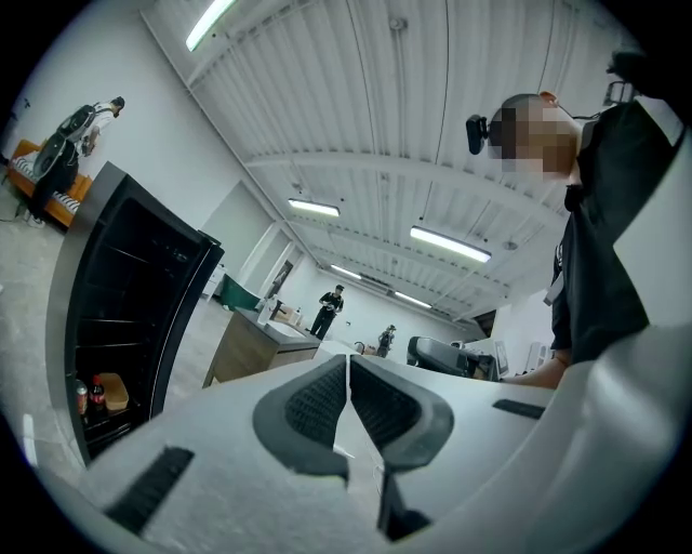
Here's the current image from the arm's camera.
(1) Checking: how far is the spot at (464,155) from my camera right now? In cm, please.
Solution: around 117.1 cm
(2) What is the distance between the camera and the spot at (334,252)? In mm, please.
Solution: around 4879 mm
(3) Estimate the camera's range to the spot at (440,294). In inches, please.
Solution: around 157.8 in
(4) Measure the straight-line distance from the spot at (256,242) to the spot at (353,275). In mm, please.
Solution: around 2802 mm
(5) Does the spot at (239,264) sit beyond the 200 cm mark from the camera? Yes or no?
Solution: yes
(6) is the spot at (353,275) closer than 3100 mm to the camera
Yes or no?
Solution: no
